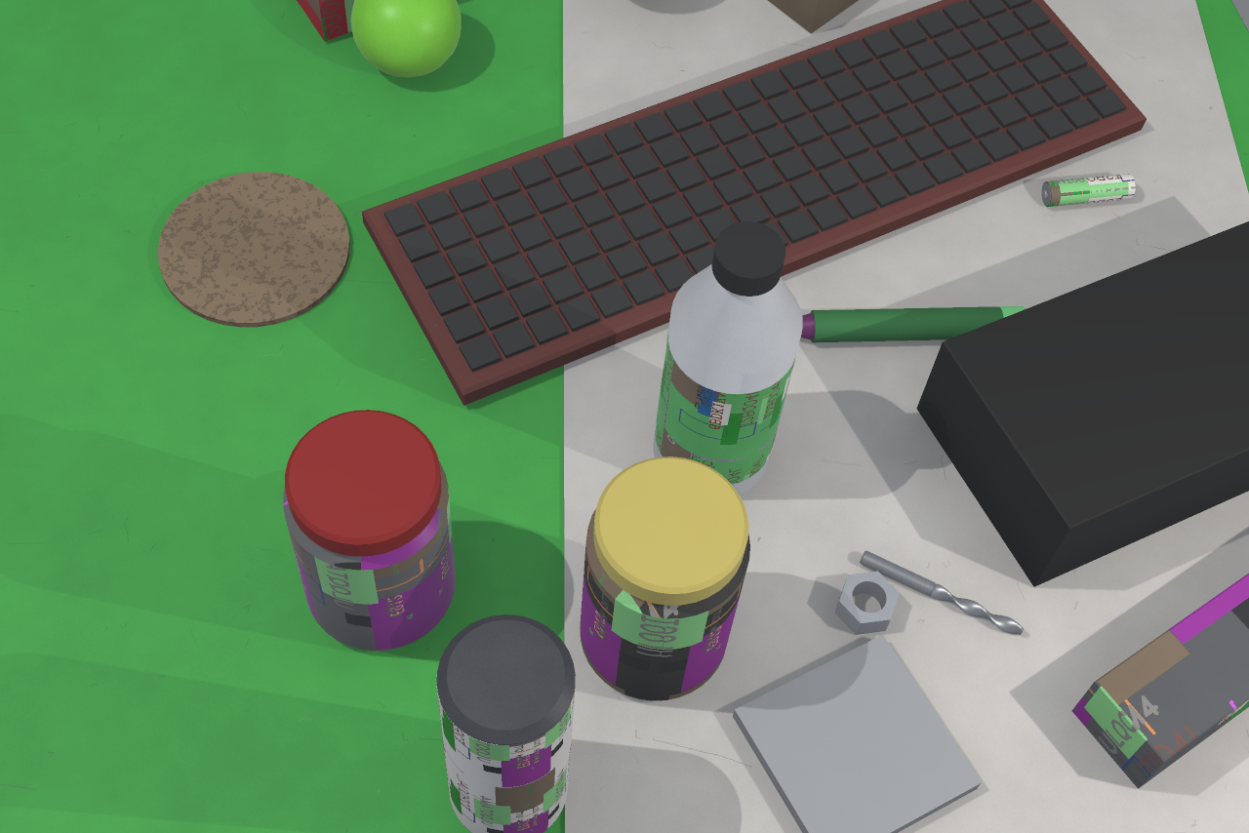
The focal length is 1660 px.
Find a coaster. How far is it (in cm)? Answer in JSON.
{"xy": [254, 249], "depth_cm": 88.8}
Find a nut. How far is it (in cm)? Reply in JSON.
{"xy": [872, 588], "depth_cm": 79.7}
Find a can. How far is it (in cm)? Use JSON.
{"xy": [506, 724], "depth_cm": 61.9}
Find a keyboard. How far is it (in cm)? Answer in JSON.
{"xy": [726, 156], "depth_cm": 92.0}
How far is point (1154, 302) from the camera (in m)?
0.825
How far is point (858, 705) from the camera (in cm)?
76.4
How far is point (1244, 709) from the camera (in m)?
0.779
